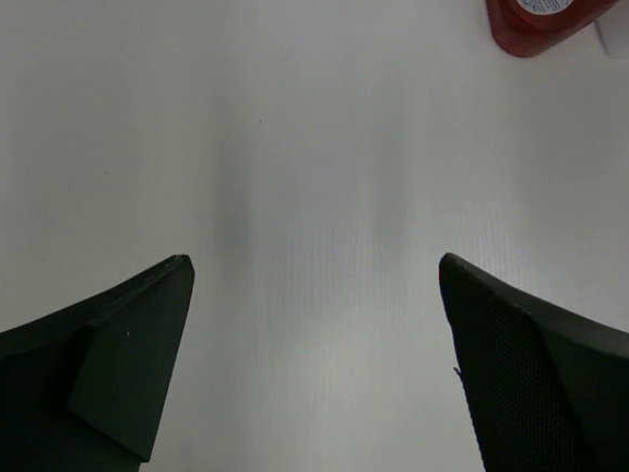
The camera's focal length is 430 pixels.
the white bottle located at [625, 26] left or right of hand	right
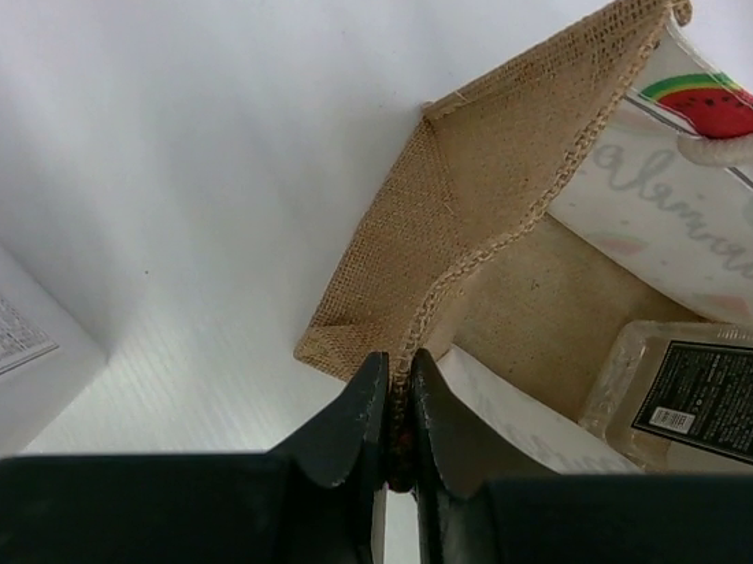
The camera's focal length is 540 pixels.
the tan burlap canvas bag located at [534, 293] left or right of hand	right
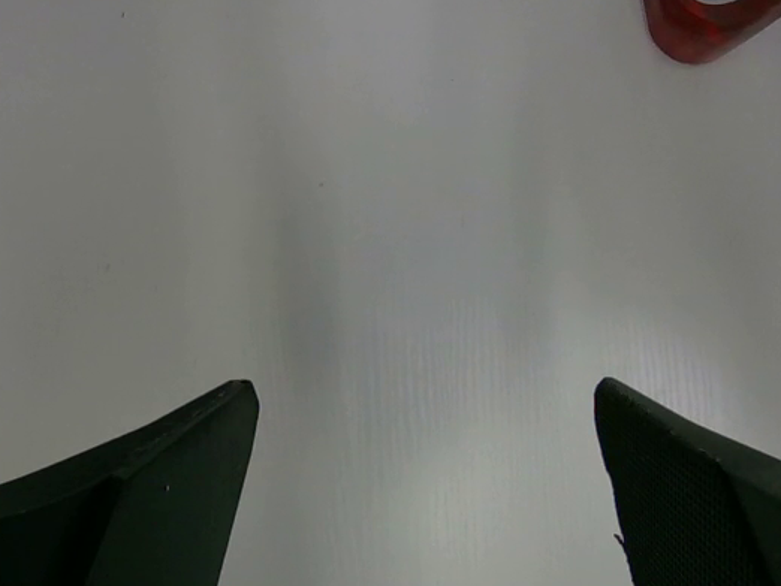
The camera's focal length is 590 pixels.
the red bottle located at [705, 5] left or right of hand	right
